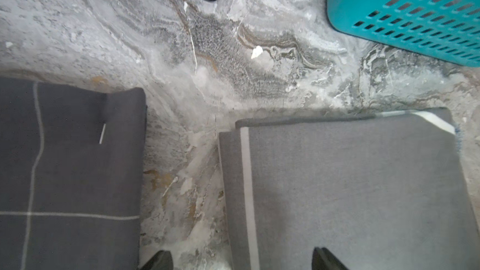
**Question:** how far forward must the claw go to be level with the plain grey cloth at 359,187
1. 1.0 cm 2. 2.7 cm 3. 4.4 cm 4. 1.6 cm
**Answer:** 3

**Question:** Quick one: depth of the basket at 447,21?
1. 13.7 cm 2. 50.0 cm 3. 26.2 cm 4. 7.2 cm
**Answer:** 1

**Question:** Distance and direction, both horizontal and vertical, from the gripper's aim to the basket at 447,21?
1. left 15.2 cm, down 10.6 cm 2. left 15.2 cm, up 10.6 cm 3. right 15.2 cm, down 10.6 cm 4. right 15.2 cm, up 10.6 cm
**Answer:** 4

